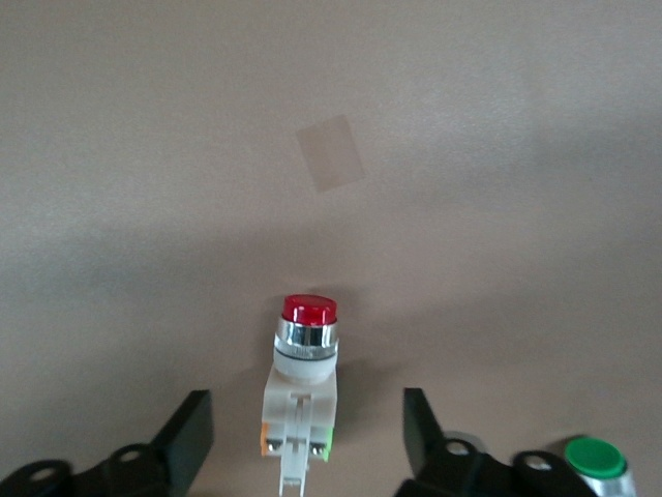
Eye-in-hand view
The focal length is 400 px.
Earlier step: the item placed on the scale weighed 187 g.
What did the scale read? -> The scale read 187 g.
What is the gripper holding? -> Nothing
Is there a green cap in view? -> Yes, there is a green cap at the lower right.
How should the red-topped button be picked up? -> Grip its white body gently
How close are the fingertips to the red button @ (305, 372), distance-wise? (in centimeters) Tell me briefly. -> Roughly 1.3 cm.
